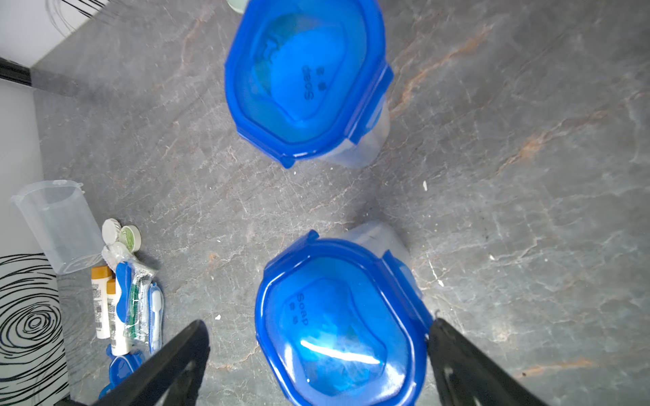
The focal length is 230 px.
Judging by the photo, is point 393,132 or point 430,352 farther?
point 393,132

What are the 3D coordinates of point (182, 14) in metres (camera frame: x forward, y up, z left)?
(0.335, 0.259, 0.201)

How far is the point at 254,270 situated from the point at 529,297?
28.8cm

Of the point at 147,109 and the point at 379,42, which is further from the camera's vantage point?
the point at 147,109

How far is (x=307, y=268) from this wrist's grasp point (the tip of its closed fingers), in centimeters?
2.6

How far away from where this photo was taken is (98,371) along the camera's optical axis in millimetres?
461

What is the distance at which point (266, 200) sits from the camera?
0.292m

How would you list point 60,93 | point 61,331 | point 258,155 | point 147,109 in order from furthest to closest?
point 61,331 → point 60,93 → point 147,109 → point 258,155

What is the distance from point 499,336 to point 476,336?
18mm

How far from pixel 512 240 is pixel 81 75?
72.7 cm

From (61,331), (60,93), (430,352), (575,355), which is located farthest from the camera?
(61,331)

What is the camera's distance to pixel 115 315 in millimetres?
390

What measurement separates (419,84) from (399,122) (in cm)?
3.6

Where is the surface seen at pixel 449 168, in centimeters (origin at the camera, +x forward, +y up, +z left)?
(21.4, 2.9, -12.3)

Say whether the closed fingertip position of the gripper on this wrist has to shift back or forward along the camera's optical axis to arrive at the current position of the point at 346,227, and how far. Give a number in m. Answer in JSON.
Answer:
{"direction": "forward", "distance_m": 0.159}

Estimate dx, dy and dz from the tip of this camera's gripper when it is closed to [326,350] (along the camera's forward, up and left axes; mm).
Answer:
(11, -14, -3)

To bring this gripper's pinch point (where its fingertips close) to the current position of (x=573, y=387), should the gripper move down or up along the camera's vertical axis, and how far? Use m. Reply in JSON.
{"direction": "down", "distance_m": 0.091}

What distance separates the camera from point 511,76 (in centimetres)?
19.4

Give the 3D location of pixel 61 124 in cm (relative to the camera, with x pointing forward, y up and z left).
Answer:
(47.6, 15.2, 54.0)

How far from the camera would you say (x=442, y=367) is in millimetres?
85

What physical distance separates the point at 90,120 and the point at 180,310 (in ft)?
1.255

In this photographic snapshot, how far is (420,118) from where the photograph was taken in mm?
221

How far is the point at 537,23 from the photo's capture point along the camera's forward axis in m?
0.187

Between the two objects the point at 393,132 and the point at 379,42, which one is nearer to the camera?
the point at 379,42

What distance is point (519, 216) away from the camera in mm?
196

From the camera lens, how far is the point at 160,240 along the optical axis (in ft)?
1.225

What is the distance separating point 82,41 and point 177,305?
19.87 inches
